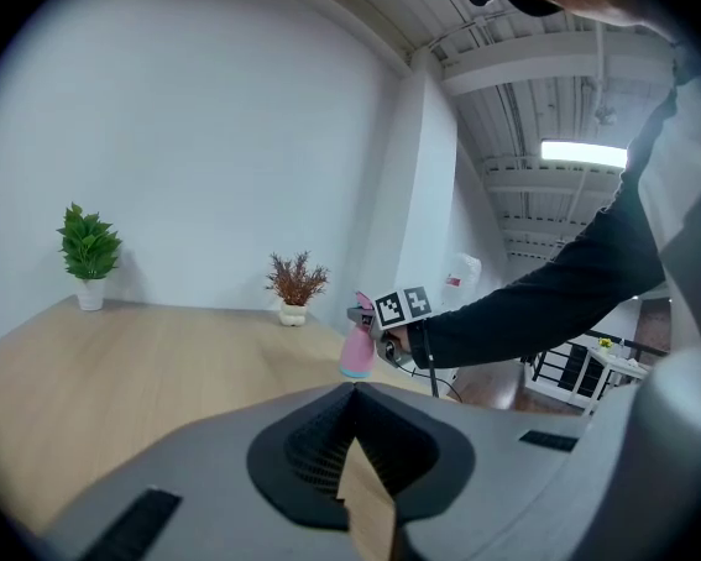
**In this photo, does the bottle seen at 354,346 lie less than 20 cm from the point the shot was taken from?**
No

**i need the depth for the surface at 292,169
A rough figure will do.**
Around 79 cm

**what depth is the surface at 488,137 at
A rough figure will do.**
Around 271 cm

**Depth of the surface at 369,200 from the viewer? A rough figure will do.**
Around 111 cm

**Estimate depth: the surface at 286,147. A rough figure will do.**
Around 75 cm

